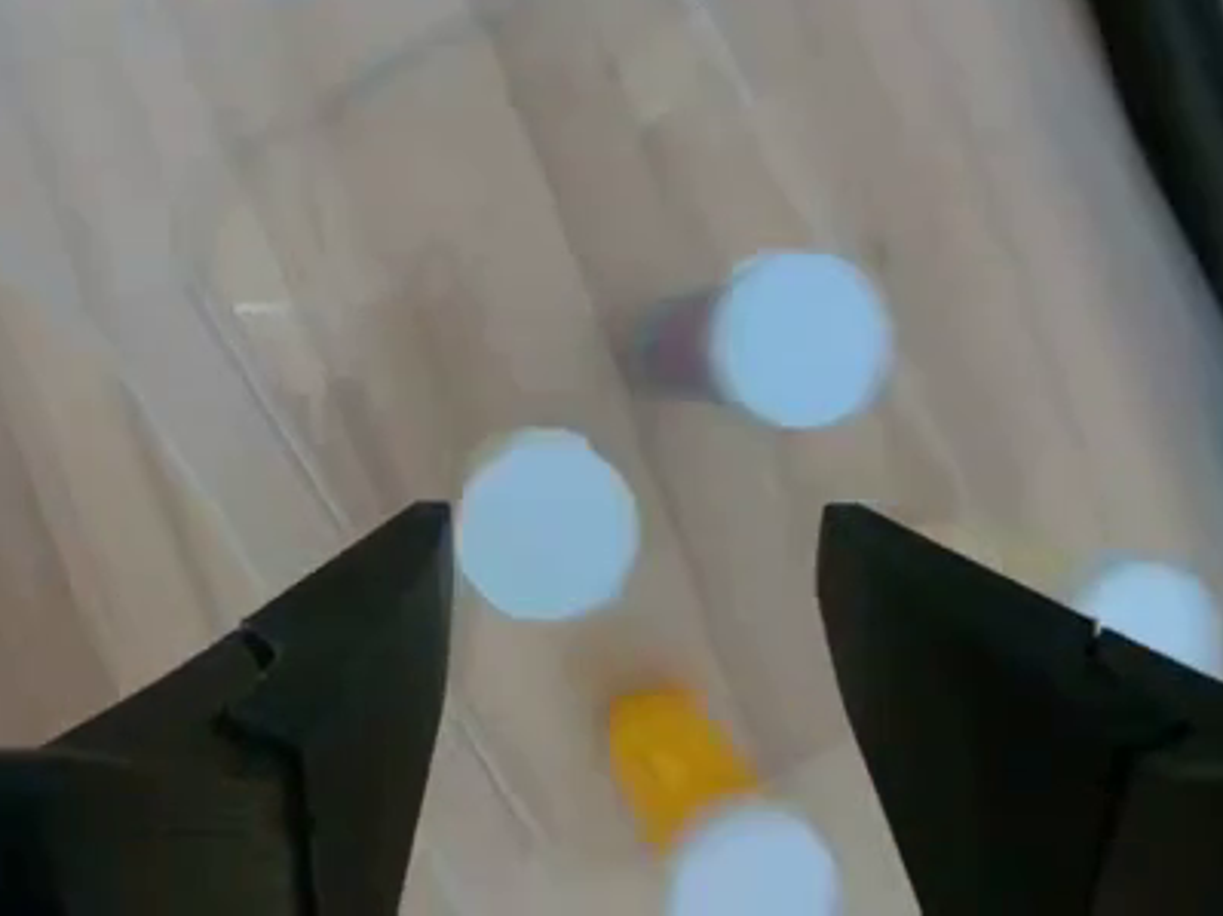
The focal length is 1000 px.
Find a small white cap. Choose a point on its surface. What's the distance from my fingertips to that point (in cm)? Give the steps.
Where the fingertips would meet: at (652, 543), depth ≈ 10.9 cm
Small white cap: at (755, 868), depth ≈ 17.9 cm
Ahead = object depth - fingertip depth = 17.9 - 10.9 = 7.0 cm
Right of the fingertips ≈ 2.6 cm
Down from the fingertips ≈ 7.1 cm
Total distance = √(ahead² + right² + down²) = √(7.0² + 2.6² + 7.1²) = 10.3 cm
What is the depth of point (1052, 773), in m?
0.066
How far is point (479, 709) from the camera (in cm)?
21.2
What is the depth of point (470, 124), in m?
0.208
